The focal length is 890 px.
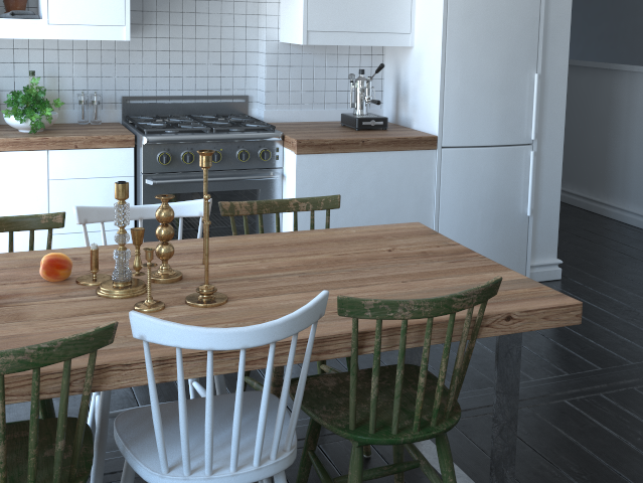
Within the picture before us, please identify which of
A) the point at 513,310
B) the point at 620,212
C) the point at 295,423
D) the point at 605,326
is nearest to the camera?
the point at 295,423

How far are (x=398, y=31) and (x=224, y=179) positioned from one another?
49.7 inches

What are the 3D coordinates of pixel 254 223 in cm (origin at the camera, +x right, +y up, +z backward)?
(-34, 9, -455)

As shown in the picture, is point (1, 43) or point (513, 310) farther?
point (1, 43)

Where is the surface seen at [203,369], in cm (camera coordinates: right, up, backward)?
(-27, -29, -210)

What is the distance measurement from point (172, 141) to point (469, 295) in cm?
239

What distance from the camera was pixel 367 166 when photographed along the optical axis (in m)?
4.49

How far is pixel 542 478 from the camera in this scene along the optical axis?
2992mm

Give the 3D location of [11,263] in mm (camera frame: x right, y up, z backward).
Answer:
(-932, -59, -2771)

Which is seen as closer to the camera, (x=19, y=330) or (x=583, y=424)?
(x=19, y=330)

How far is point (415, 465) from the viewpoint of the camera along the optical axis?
8.57 ft

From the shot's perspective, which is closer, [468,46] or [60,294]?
[60,294]

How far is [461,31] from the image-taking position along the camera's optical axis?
4478 millimetres

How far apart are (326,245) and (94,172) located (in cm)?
176

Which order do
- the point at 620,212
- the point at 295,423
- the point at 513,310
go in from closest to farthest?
1. the point at 295,423
2. the point at 513,310
3. the point at 620,212

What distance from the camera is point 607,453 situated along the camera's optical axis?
3.16 m

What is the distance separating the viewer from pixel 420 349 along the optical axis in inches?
126

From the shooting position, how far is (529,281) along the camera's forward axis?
2.66m

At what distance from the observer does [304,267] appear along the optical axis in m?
2.79

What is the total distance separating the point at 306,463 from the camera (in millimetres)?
2651

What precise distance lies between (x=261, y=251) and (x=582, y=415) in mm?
1440

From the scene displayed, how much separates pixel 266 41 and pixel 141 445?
3052 millimetres

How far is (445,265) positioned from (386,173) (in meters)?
1.77
